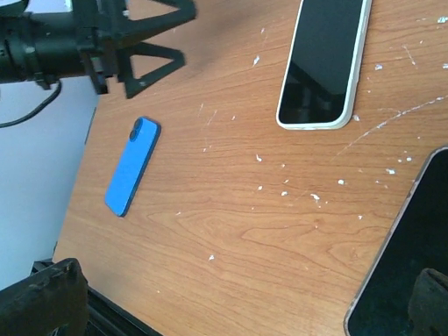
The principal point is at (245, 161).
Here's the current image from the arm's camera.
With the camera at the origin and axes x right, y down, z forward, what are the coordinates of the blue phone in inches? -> -5.8, -1.7, 19.9
